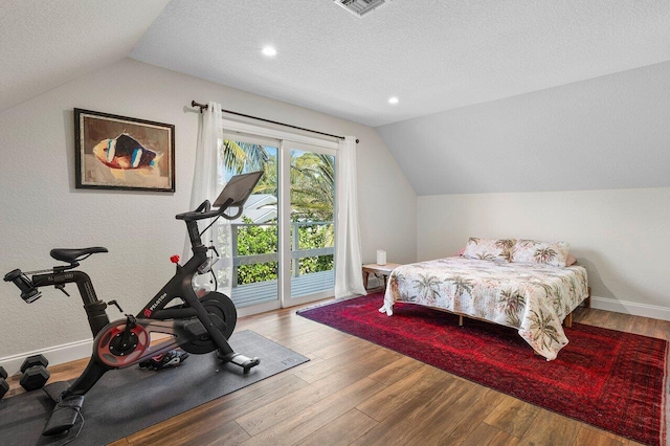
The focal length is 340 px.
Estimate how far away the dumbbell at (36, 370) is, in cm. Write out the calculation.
Opposite edges: (34, 355), (34, 390)
Physical span ~ 23.4 cm
Span in pixels = 390 - 355 = 35 px
Depth = focal length * physical span / span in pixels = 340 * 23.4 / 35 = 227.3 cm
